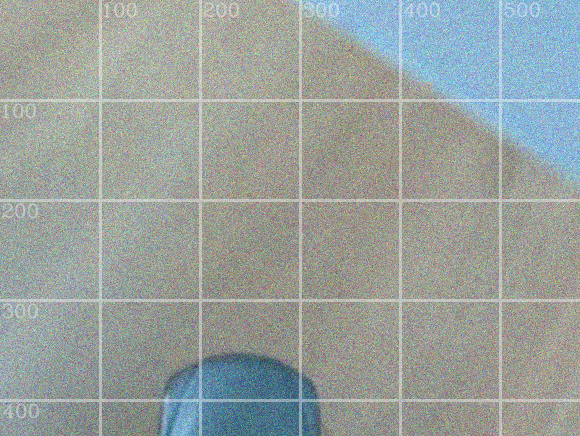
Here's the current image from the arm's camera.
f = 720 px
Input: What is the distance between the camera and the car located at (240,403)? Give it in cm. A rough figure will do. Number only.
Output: 11
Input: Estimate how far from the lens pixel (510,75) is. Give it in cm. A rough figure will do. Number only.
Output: 23
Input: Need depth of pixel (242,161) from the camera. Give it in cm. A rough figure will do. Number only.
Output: 23
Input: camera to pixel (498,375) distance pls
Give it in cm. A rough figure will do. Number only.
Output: 20
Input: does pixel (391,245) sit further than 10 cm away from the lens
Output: yes
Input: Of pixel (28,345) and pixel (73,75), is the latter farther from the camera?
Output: yes
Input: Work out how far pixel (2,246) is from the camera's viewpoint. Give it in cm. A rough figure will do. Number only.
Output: 20
